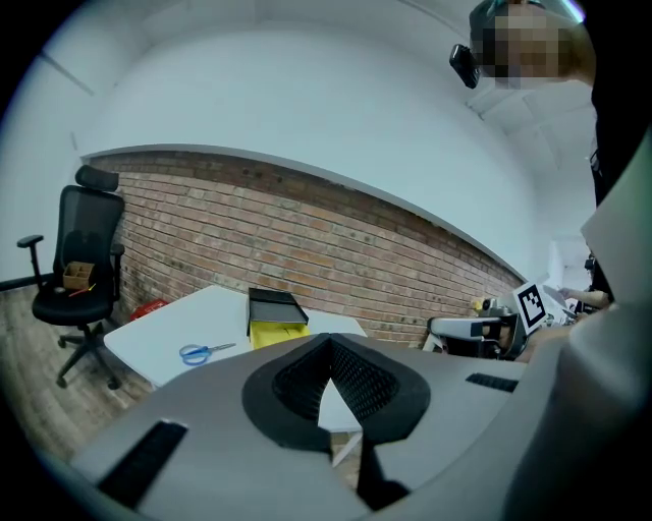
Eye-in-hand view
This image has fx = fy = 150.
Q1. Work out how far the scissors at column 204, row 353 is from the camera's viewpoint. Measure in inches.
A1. Approximately 11.3 in.

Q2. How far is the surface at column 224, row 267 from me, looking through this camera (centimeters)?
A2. Approximately 72.0 cm.

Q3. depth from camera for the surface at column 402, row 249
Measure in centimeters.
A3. Approximately 86.0 cm.

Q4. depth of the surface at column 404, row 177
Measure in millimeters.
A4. Approximately 685 mm.

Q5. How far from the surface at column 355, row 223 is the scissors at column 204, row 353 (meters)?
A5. Approximately 0.814 m.

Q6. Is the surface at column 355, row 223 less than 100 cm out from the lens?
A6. Yes.

